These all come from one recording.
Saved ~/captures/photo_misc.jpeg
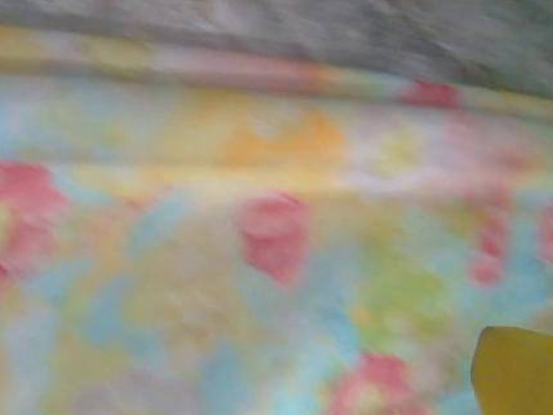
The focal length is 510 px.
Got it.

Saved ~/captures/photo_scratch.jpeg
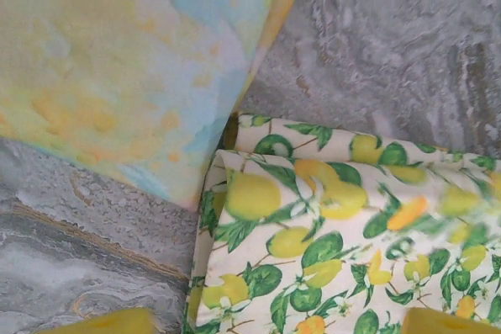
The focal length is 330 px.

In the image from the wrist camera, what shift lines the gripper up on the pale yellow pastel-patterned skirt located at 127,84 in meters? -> left 0.054 metres / up 0.059 metres
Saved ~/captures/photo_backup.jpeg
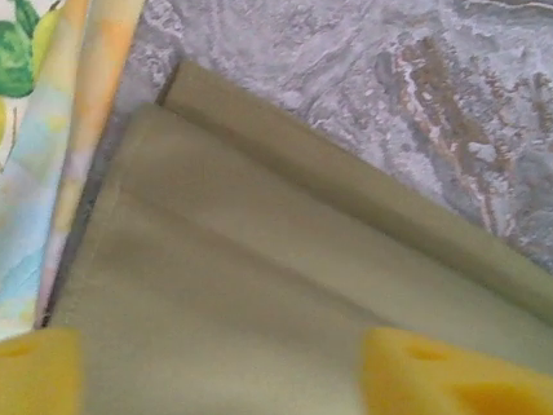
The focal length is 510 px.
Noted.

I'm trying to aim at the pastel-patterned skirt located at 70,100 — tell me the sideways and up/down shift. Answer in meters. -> left 0.052 metres / up 0.016 metres
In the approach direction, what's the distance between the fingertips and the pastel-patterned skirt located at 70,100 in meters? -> 0.100 metres
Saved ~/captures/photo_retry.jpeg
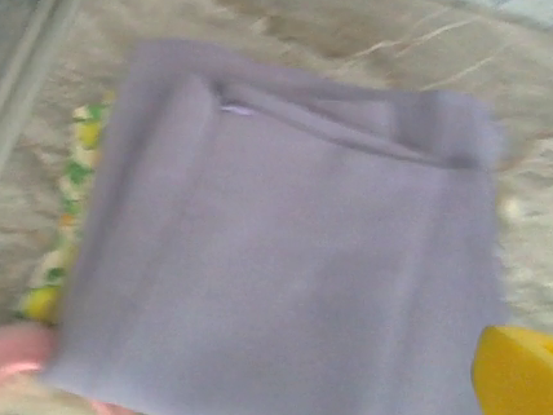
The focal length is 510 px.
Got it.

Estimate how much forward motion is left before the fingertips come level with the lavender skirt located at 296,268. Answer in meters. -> 0.152 metres
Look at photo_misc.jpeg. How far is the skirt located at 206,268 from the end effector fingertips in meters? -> 0.089 metres
